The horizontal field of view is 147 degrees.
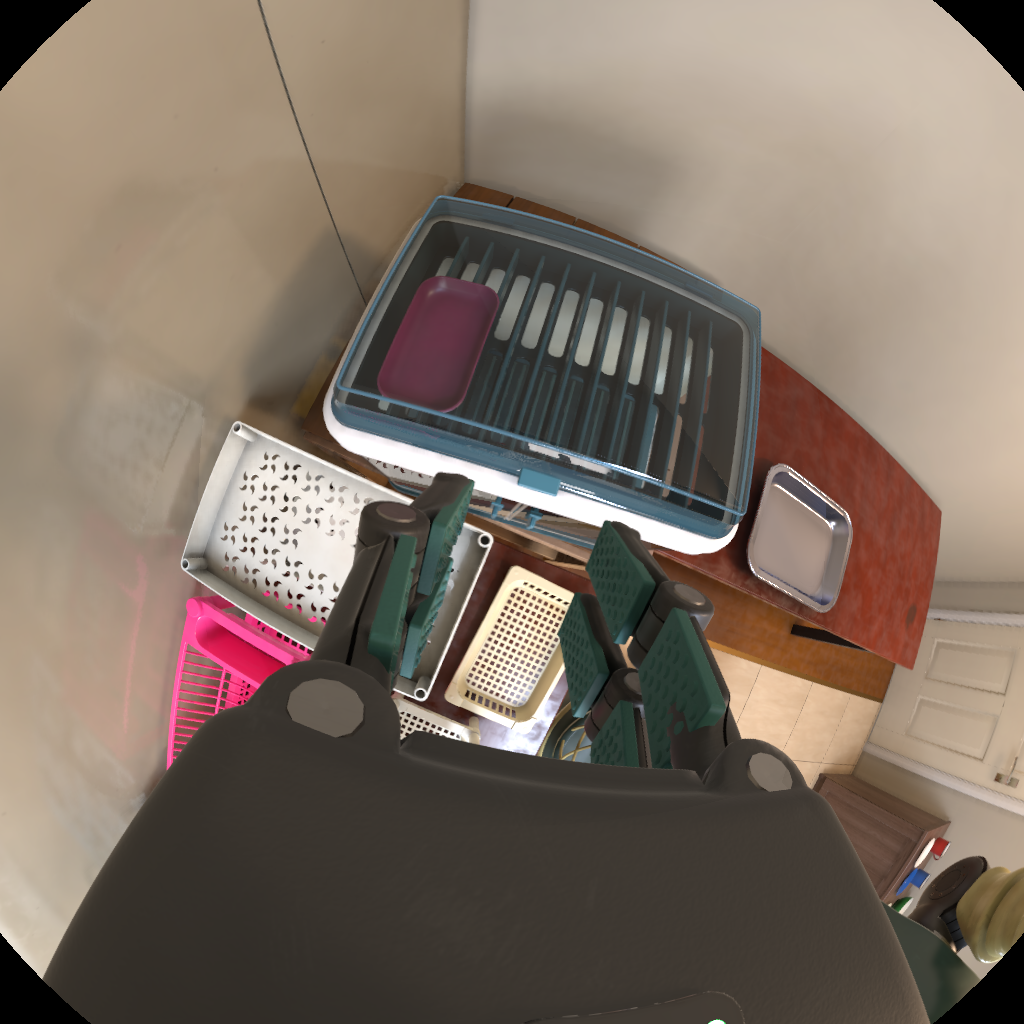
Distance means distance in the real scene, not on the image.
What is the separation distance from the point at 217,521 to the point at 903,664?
1765 mm

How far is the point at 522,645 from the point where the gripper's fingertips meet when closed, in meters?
0.602

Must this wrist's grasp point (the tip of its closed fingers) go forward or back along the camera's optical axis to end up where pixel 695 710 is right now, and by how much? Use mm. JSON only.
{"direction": "back", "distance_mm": 71}

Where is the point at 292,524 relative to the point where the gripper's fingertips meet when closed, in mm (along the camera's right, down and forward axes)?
(-262, -9, 298)

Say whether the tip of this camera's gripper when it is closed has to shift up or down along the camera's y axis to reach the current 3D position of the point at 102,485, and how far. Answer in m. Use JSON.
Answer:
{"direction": "up", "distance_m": 0.050}

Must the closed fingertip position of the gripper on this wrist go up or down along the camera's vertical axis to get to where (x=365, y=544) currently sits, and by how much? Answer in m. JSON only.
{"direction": "up", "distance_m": 0.017}

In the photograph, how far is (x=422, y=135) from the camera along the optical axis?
0.456m

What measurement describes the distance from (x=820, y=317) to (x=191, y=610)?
1282 mm

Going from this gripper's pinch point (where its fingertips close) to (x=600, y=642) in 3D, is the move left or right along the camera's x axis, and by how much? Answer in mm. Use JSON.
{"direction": "right", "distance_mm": 25}

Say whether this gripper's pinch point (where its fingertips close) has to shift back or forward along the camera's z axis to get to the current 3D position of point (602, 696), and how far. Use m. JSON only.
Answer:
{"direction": "back", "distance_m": 0.024}

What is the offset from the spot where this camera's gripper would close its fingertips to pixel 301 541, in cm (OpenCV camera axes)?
(-24.9, 1.1, 29.7)

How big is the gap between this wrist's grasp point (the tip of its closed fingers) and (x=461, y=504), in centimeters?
3.4

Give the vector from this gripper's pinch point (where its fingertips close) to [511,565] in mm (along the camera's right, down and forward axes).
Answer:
(-3, 70, 574)

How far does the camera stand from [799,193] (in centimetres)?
40.7

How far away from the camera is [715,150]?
0.419m

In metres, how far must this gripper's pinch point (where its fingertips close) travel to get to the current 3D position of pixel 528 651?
0.607

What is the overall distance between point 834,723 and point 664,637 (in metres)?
2.346

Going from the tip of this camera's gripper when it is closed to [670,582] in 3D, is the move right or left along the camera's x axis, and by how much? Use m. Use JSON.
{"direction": "right", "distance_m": 0.038}

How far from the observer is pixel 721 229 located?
0.584 meters

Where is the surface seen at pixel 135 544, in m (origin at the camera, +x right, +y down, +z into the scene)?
(-0.438, 0.038, 0.317)
